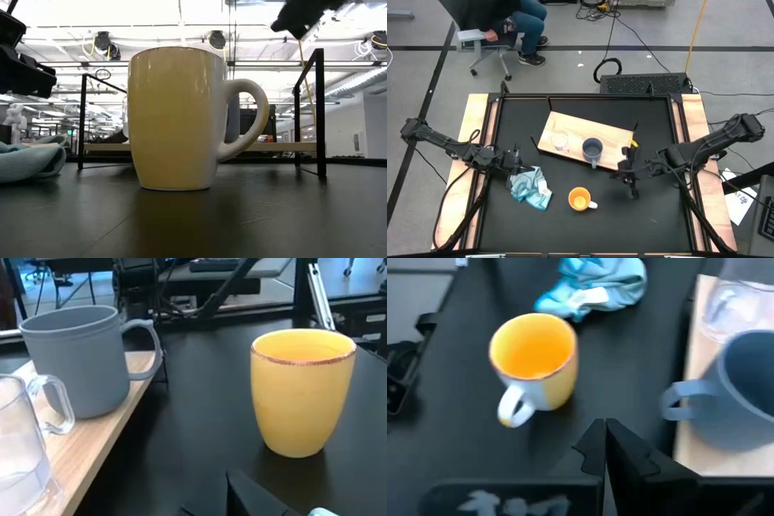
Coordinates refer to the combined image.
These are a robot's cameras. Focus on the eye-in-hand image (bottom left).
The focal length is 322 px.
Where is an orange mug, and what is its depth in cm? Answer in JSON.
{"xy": [302, 391], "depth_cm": 26.0}
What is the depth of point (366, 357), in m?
0.504
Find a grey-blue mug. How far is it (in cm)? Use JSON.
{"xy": [80, 356], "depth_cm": 27.5}
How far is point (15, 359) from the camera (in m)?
0.628
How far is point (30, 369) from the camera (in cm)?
45.6
